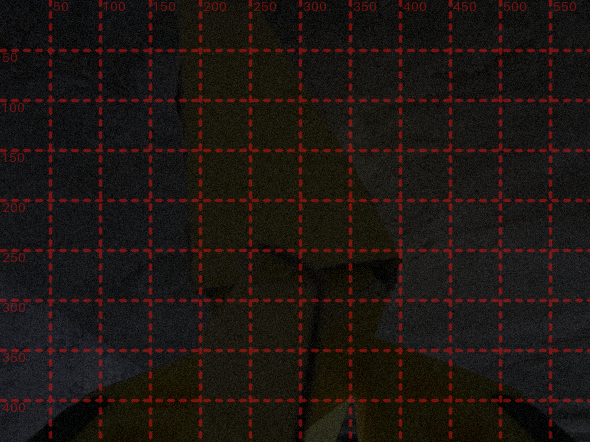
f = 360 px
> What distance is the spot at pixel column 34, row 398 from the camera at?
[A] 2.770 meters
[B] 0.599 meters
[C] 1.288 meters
B
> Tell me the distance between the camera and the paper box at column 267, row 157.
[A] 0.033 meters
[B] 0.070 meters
B
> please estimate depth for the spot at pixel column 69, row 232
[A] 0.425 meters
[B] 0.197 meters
A
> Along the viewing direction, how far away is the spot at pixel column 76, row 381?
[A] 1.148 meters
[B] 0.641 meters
B
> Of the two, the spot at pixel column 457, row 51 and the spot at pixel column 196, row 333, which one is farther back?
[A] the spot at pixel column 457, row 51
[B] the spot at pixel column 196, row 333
B
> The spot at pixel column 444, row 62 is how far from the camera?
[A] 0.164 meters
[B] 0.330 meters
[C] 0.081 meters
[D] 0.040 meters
A
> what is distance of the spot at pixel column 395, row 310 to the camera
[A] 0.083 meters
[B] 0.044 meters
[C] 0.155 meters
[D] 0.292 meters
D
